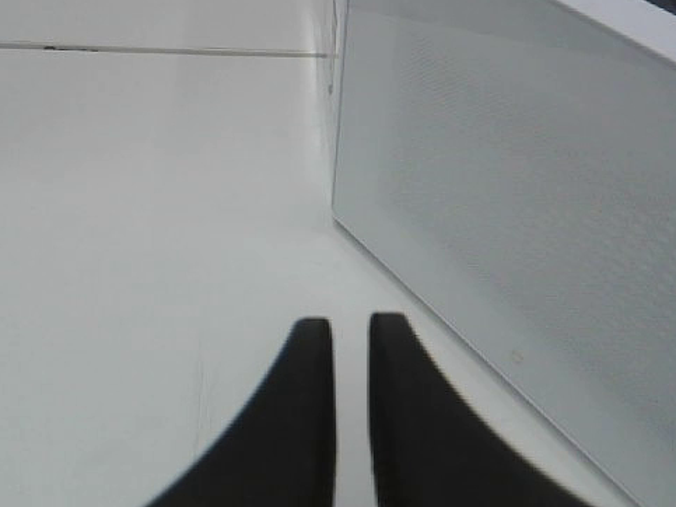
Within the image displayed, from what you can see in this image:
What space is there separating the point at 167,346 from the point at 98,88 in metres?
0.296

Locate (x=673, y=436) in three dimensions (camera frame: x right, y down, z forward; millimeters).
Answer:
(165, 89, 347)

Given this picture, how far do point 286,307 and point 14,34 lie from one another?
16.95 inches

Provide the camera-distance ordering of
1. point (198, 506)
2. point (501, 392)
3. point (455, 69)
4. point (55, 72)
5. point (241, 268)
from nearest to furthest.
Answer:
1. point (198, 506)
2. point (455, 69)
3. point (501, 392)
4. point (241, 268)
5. point (55, 72)

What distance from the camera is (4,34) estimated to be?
26.81 inches

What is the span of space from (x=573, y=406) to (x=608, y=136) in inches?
7.06

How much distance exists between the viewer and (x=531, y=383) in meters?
0.427

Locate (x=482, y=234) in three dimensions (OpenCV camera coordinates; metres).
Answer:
(0.082, -0.011, 0.392)

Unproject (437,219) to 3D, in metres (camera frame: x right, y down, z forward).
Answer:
(0.061, -0.021, 0.419)

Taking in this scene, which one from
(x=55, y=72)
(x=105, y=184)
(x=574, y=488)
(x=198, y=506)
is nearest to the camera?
(x=198, y=506)

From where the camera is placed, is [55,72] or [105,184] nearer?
[105,184]

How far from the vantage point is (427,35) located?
0.349m

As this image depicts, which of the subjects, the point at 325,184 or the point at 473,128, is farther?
the point at 325,184

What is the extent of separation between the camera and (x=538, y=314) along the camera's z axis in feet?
1.267

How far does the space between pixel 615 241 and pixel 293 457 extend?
0.273 metres

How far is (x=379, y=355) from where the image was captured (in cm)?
10.4

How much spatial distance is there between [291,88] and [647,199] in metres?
0.416

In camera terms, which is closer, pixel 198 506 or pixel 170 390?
pixel 198 506

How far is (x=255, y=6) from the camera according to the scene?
73.7 centimetres

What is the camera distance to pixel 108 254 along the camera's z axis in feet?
1.665

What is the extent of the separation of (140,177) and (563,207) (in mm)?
356

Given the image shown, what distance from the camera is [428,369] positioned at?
9.8 cm

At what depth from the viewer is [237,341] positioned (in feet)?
1.522
